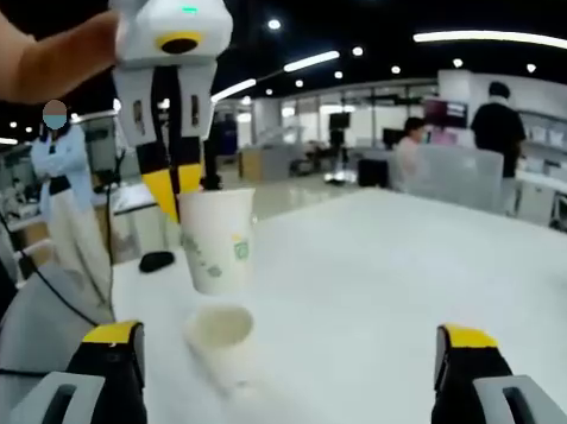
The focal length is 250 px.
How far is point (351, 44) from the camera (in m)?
3.73
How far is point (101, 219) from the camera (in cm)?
148.0
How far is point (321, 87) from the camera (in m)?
5.77
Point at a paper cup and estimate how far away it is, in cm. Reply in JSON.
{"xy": [215, 217], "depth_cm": 18.0}
